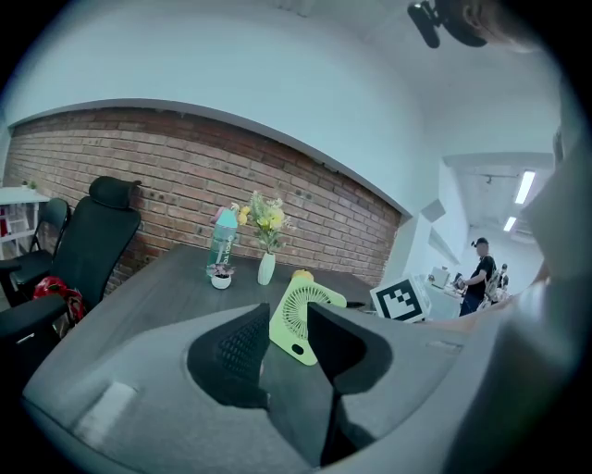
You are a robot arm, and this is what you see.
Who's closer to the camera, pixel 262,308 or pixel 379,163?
Pixel 262,308.
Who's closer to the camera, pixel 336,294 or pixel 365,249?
Pixel 336,294.
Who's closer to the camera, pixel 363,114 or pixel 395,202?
Pixel 363,114.
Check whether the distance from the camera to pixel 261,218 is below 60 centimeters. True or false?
True.
